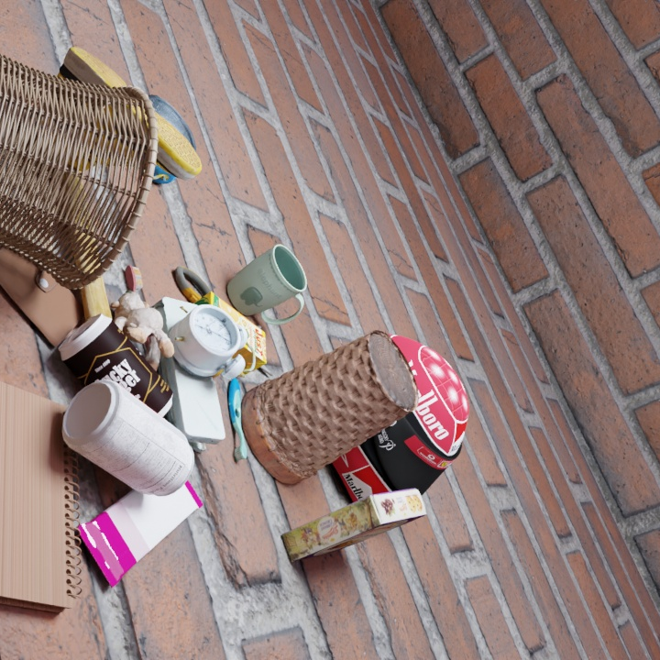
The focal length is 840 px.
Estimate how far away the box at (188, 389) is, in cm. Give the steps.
Opposite edges: (171, 297), (200, 451)
Physical span ≈ 19.9 cm
Apparent span = √((200 - 171)² + (451 - 297)²) = 157 px
Distance from the camera = focal length × physical span / apparent span = 840 × 19.9 / 157 = 106.5 cm
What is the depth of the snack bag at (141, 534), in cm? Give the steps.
Opposite edges: (93, 558), (196, 491)
Physical span ≈ 13.3 cm
Apparent span = √((196 - 93)² + (558 - 491)²) = 123 px
Distance from the camera = focal length × physical span / apparent span = 840 × 13.3 / 123 = 90.8 cm
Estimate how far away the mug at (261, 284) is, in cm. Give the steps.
Opposite edges: (236, 309), (299, 261)
Physical span ≈ 12.3 cm
Apparent span = √((299 - 236)² + (309 - 261)²) = 79 px
Distance from the camera = focal length × physical span / apparent span = 840 × 12.3 / 79 = 130.8 cm
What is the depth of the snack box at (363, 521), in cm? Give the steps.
Opposite edges: (286, 551), (422, 496)
Physical span ≈ 19.6 cm
Apparent span = √((422 - 286)² + (551 - 496)²) = 147 px
Distance from the camera = focal length × physical span / apparent span = 840 × 19.6 / 147 = 112.0 cm
